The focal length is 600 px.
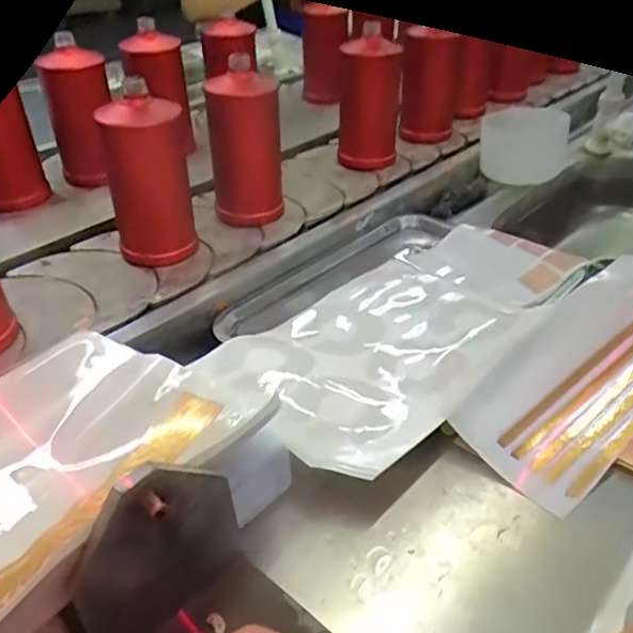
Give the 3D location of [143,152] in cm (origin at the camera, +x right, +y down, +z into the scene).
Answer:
(-18.4, -17.5, 63.8)

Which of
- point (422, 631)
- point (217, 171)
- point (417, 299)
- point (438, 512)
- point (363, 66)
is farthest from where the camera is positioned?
point (363, 66)

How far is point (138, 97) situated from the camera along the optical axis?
2.049 feet

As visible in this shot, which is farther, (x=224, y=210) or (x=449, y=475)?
(x=224, y=210)

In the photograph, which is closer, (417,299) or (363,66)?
(417,299)

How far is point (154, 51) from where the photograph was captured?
86.2 centimetres

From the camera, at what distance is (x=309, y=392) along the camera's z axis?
1.701 ft

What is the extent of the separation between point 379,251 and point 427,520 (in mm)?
444

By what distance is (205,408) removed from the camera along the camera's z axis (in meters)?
0.441

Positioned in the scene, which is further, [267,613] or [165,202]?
[165,202]

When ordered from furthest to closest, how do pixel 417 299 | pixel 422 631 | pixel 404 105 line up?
pixel 404 105 → pixel 417 299 → pixel 422 631

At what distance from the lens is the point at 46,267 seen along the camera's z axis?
0.684 metres

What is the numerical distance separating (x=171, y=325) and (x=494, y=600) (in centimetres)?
38.0

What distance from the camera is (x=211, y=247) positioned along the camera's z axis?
72.4 cm

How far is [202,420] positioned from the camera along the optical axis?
43.2 centimetres

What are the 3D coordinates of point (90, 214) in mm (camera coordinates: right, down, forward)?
(-300, -135, 796)

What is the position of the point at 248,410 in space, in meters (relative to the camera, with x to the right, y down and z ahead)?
(-0.050, 0.068, 0.436)

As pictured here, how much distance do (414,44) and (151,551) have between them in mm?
807

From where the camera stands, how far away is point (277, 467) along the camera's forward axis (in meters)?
0.439

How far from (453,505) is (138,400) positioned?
24.6 centimetres

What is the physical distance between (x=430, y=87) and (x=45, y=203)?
0.580 m

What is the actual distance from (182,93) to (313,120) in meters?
0.323

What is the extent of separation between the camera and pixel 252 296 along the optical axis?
642 mm
